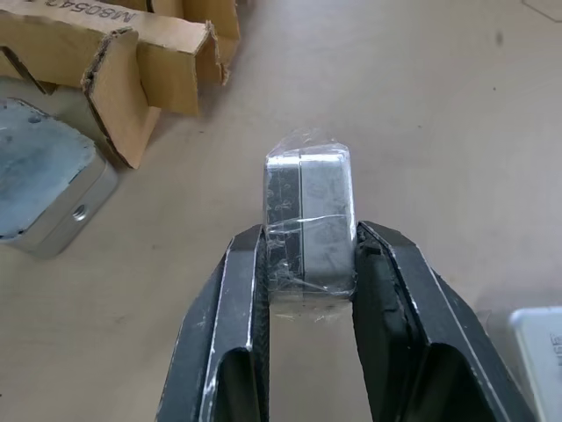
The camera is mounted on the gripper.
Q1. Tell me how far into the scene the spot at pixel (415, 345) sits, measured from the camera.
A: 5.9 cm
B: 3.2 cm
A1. A

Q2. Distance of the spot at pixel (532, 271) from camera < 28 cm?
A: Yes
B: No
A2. A

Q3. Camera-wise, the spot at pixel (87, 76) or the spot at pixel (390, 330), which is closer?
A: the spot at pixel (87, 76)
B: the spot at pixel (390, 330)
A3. B

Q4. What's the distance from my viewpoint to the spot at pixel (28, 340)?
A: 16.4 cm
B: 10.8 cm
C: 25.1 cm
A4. B

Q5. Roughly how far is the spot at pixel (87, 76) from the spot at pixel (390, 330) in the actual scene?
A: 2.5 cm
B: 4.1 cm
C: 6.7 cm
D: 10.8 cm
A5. D

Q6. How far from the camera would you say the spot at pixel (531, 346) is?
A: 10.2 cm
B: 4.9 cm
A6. A

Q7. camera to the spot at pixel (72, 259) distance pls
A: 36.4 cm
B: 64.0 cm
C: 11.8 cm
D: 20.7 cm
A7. C

